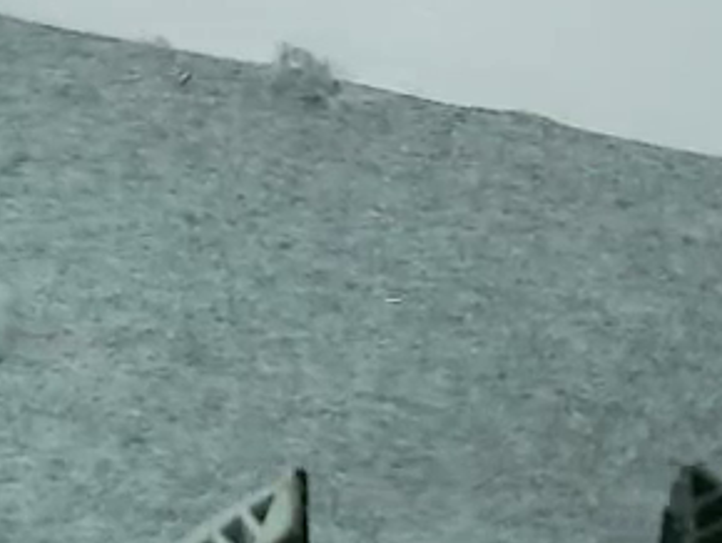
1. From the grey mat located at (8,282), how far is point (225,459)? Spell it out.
One hundred thirty-four millimetres.
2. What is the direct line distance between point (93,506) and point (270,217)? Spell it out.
One hundred eighty millimetres.
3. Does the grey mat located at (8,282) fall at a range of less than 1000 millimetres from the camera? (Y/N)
Y.
